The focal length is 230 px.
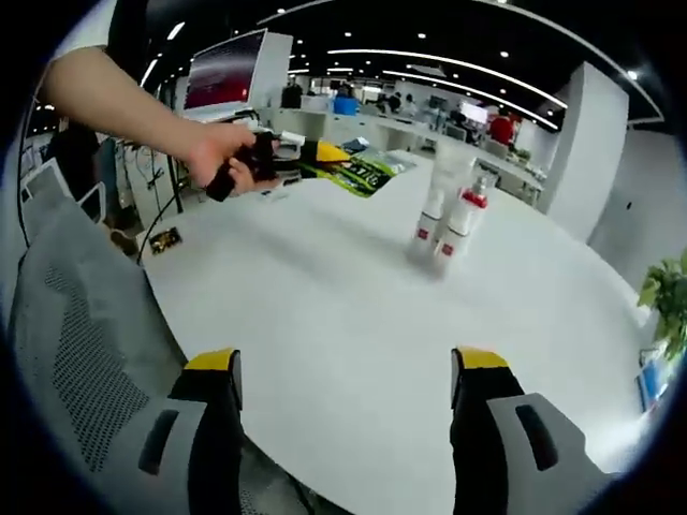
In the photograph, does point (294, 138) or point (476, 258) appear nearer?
point (294, 138)

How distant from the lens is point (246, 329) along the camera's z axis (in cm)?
22.3

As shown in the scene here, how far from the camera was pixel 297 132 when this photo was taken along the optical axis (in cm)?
329.2

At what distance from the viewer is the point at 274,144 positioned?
0.875 feet

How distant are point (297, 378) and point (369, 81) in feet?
19.89

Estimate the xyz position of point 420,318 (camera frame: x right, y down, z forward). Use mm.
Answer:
(95, 82, 271)

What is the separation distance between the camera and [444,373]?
0.684 ft

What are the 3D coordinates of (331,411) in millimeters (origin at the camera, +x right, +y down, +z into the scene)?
(-13, 142, 169)

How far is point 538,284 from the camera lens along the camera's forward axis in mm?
362

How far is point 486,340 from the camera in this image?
247 millimetres

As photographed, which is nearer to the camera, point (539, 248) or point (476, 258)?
point (476, 258)

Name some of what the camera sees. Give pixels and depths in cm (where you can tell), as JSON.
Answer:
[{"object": "grey mesh chair", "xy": [75, 354]}, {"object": "round white table", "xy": [322, 322], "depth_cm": 24.8}]

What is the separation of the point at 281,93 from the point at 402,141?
6.968 ft

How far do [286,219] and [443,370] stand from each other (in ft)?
1.16

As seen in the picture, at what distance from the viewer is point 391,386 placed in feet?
0.64

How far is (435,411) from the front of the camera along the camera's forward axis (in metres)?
0.17

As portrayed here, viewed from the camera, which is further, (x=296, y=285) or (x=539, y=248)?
(x=539, y=248)

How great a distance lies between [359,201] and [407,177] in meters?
0.32
